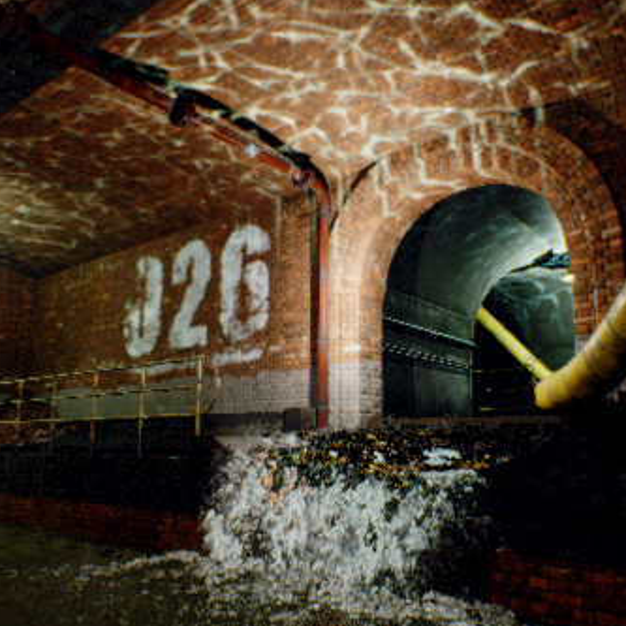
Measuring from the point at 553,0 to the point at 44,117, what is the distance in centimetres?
656

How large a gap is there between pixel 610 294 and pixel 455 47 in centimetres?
337

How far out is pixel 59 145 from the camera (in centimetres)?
952

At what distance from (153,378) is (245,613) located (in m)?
6.46

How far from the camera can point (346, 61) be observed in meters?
7.46

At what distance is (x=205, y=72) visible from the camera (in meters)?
7.67

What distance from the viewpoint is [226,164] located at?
396 inches

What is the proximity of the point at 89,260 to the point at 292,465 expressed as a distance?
31.8 feet

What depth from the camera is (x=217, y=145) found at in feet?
31.4

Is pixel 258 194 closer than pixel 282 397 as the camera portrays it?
No

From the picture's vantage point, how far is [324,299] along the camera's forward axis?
9.27m

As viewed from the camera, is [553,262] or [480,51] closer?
[480,51]

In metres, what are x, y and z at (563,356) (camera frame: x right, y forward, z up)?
(7.10, 16.78, -1.25)

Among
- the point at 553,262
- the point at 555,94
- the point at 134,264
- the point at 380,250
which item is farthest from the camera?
the point at 553,262

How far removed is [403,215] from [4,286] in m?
11.3

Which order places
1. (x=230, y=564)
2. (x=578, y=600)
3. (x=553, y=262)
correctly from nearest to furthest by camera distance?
(x=578, y=600)
(x=230, y=564)
(x=553, y=262)

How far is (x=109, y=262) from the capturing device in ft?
46.2

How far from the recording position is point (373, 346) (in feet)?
31.0

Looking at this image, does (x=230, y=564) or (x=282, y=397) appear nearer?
(x=230, y=564)

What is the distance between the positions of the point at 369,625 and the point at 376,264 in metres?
5.42

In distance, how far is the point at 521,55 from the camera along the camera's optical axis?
23.3 feet

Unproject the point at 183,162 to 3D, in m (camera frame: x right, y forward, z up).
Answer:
(-2.13, 10.13, 2.47)

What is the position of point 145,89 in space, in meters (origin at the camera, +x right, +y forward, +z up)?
(-1.93, 7.16, 2.58)
